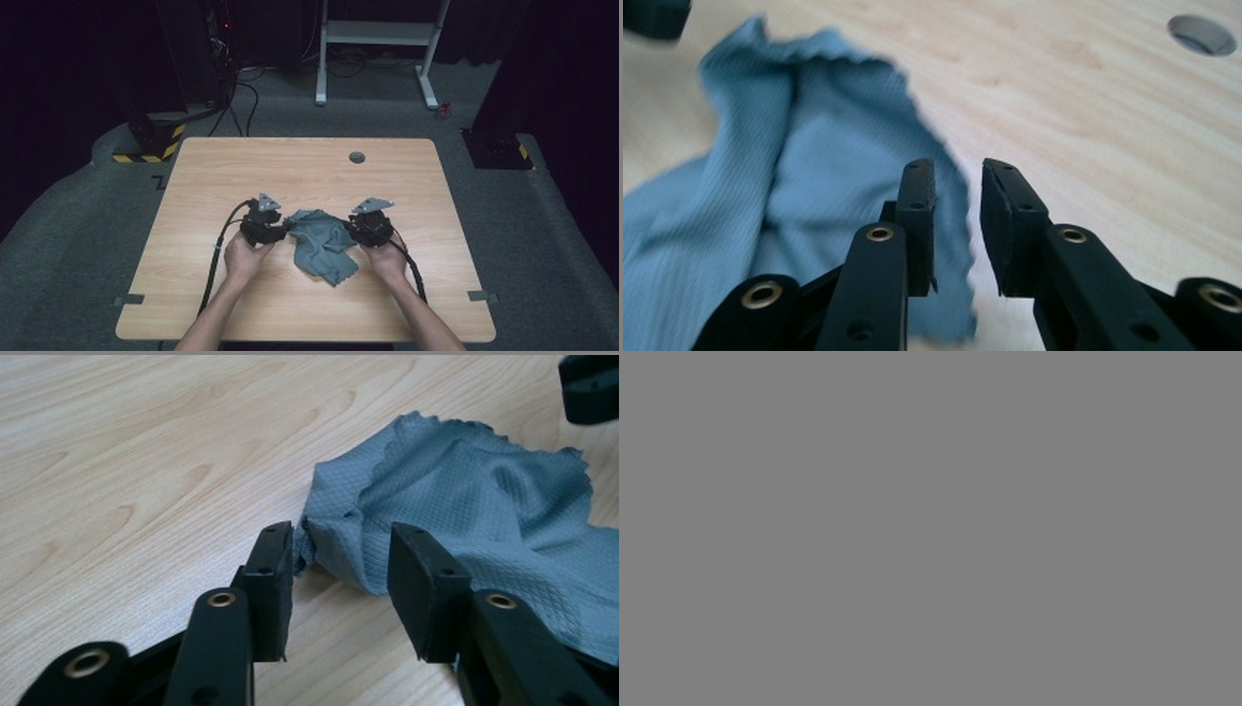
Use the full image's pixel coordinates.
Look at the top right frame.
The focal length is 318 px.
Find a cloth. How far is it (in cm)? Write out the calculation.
Location: (806, 145)
Edge pixels: (642, 184), (965, 177)
Span in the image = sqrt((965 - 642)^2 + (184 - 177)^2) = 323 px
True span: about 15.6 cm
Depth = focal length * true span / span in the image = 318 * 15.6 / 323 = 15.4 cm
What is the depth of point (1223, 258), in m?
0.154
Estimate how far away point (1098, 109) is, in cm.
19.8
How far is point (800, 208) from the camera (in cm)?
13.5
